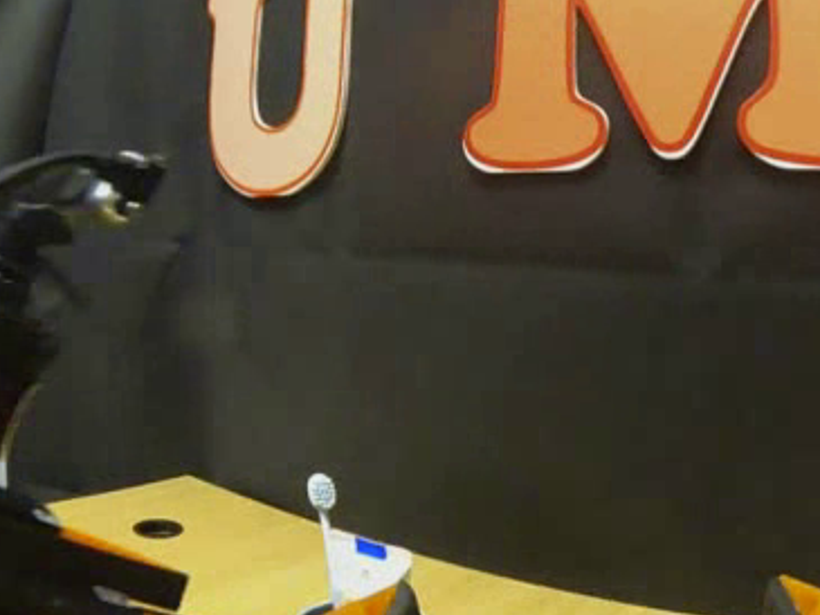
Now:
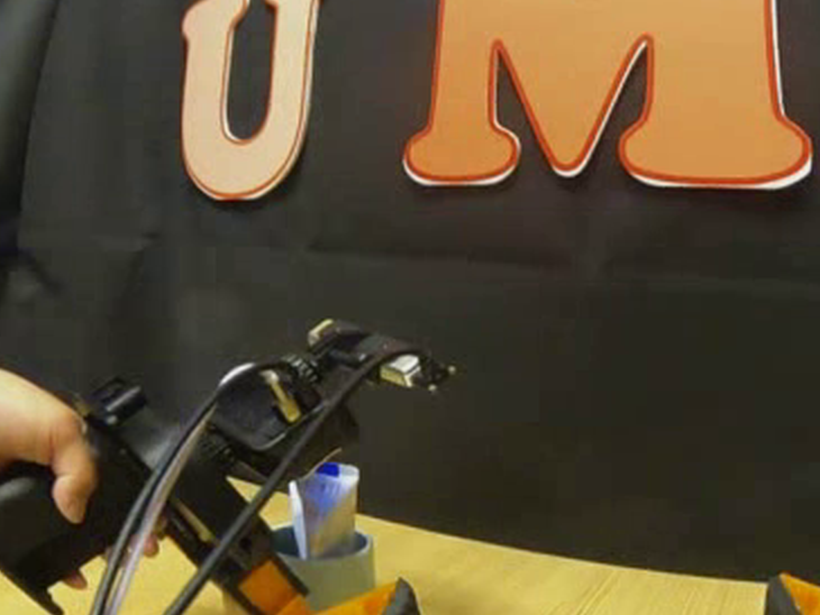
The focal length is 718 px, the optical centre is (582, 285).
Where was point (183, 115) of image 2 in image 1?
[209, 103]
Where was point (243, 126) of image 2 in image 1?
[275, 111]
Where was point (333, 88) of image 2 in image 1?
[375, 61]
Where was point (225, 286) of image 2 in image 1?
[262, 296]
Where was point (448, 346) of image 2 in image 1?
[527, 368]
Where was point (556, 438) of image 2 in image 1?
[659, 480]
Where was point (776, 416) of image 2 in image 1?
out of view
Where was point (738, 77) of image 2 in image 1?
out of view
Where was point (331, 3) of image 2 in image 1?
out of view
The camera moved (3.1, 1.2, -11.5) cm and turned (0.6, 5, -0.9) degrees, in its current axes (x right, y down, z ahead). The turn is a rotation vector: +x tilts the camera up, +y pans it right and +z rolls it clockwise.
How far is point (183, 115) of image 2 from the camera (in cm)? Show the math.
Match in image 1: (209, 103)
Lens distortion: too large to triangulate
Depth by eye: about 76.6 cm
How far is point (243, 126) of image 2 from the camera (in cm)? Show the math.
Match in image 1: (275, 111)
Lens distortion: too large to triangulate
Depth by eye: about 71.6 cm
